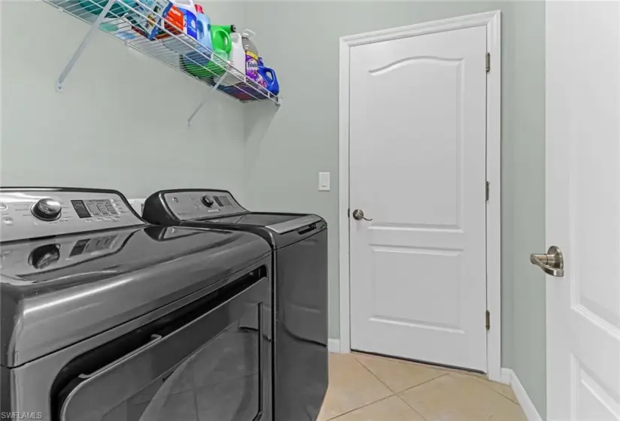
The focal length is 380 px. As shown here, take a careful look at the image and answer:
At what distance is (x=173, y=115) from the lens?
6.04ft

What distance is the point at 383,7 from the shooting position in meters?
2.31

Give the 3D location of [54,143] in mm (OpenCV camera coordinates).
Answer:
(-853, -222, 1256)

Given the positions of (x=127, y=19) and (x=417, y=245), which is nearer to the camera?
(x=127, y=19)

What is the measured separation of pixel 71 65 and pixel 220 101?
1.07m

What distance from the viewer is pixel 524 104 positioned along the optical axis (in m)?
1.79

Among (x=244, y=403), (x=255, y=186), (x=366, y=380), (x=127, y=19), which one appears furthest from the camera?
(x=255, y=186)

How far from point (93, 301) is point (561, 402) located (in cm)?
101

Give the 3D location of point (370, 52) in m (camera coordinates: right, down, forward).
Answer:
(0.37, -0.99, 2.34)

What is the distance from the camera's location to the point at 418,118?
7.38 ft

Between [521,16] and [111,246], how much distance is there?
2.04m

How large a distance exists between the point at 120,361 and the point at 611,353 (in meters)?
0.82

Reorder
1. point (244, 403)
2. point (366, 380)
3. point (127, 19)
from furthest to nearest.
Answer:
1. point (366, 380)
2. point (127, 19)
3. point (244, 403)

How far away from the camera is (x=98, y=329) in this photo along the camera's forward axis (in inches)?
20.9

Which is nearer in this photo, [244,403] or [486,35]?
[244,403]

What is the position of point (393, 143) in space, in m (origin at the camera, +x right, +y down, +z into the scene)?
(0.51, -0.41, 2.30)

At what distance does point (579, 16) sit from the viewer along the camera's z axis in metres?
0.78

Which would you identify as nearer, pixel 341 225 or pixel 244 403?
pixel 244 403

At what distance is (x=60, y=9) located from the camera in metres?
1.19

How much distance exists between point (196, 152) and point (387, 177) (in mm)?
1130

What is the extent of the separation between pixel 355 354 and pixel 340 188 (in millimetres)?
1064

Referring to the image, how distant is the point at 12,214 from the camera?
0.89m

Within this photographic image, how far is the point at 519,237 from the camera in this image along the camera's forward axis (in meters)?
1.88
